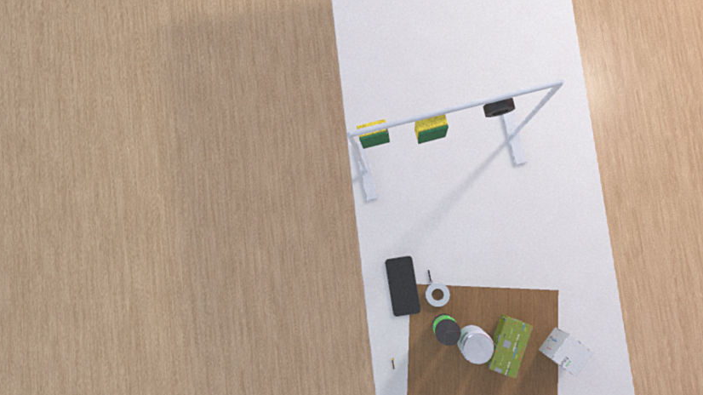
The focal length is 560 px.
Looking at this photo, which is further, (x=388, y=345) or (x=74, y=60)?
(x=74, y=60)

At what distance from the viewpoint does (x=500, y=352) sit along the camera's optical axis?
1347 millimetres

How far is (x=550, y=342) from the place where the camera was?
1366 mm

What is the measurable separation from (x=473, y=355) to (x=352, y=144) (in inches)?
22.96

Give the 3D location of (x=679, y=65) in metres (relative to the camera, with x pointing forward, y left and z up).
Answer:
(2.211, -1.315, 0.530)

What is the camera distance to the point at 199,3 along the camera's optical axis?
7.965 ft

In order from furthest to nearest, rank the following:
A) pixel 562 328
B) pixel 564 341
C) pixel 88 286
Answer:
pixel 88 286, pixel 562 328, pixel 564 341

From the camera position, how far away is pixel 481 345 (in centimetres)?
129.6

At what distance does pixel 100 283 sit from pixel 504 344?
172.9 cm

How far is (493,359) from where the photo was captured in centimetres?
134.7

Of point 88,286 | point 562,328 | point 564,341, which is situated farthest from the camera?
point 88,286

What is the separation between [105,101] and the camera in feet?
7.939

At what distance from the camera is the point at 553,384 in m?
1.397

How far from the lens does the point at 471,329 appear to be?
1362 mm

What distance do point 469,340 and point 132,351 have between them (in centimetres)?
156.6

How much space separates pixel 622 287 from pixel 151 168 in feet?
6.459

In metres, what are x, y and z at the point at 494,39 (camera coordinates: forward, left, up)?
(1.505, -0.387, 0.428)

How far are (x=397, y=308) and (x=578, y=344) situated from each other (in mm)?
442

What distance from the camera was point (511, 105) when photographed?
104.4 centimetres

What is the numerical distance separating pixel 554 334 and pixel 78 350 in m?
1.903

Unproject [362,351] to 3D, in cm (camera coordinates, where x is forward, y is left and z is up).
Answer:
(220.9, -4.3, -61.0)

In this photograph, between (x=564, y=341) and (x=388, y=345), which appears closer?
(x=564, y=341)
